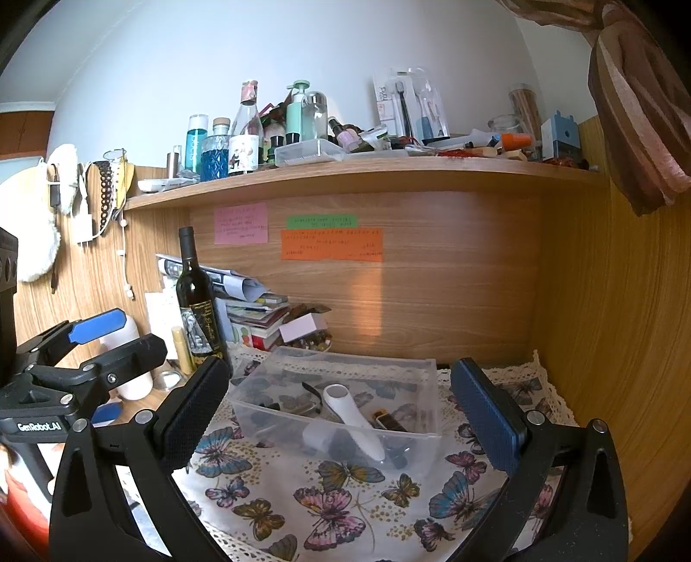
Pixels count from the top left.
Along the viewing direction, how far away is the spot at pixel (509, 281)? The camera is separated from the spot at pixel (509, 281) by 42.8 cm.
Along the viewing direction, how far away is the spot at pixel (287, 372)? The camera is separated from the spot at pixel (287, 372) by 45.9 cm.
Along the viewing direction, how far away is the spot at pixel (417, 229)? The camera is separated from the spot at pixel (417, 229) by 45.7 cm.
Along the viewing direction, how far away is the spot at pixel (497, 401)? The camera is separated from the spot at pixel (497, 401) by 7.1 cm.
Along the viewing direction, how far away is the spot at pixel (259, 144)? The camera is separated from the spot at pixel (259, 144) by 32.7 cm.
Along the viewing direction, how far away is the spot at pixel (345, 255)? The camera is separated from the spot at pixel (345, 255) by 50.4 cm.
